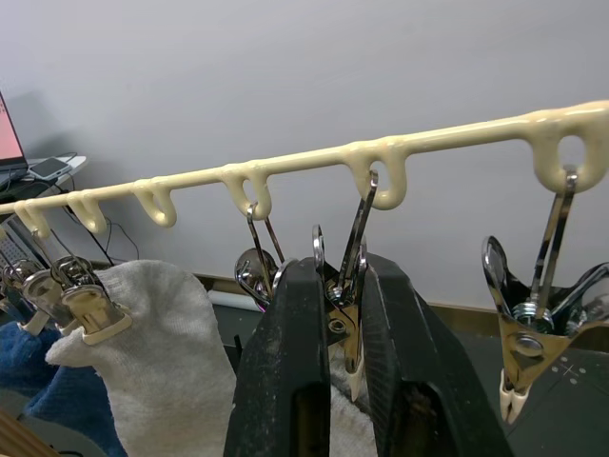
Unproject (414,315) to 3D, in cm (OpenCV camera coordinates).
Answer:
(2.1, 1.7, 7.2)

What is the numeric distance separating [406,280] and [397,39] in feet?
2.449

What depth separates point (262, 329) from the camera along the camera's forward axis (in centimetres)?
7.1

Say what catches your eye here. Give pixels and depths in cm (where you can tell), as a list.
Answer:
- free clip (534, 324)
- metal clip (355, 277): 9.7 cm

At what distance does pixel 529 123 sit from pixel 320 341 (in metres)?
0.069

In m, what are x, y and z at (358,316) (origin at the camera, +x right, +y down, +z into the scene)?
(0.014, 0.025, 0.101)

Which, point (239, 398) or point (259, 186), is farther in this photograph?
point (259, 186)

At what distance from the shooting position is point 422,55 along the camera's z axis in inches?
28.22

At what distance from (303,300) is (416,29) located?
29.85 inches

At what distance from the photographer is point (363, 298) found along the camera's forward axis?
93 mm

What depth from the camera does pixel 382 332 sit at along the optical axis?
0.071m

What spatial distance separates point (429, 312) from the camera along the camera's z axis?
0.240 ft

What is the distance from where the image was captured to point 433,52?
70.9cm

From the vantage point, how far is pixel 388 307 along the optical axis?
0.240ft

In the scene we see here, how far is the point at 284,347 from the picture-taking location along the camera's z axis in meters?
0.066

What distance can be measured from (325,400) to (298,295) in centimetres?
2.2
